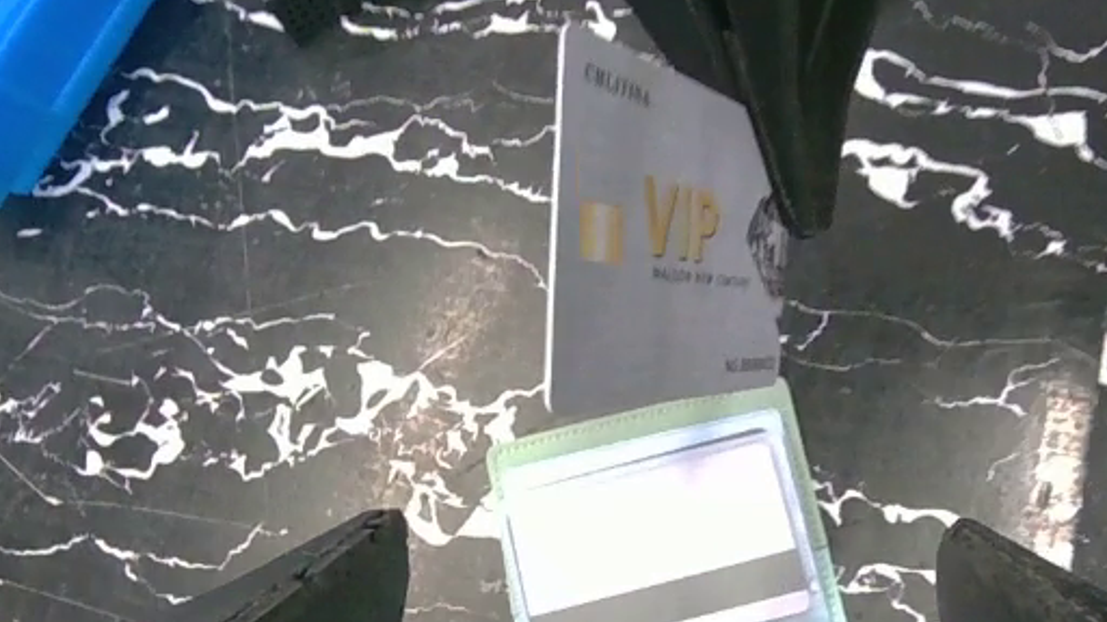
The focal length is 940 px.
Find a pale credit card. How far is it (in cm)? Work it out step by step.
Pixel: (671, 240)
Opposite edges: (662, 400), (676, 72)
Size in pixels = sqrt((676 - 662)^2 + (400 - 72)^2) = 328 px
Actual size: about 5.3 cm
Depth = focal length * actual size / size in pixels = 940 * 5.3 / 328 = 15.2 cm
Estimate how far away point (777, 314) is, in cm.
20.0
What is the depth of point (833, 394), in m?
0.311
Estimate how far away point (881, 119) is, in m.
0.336
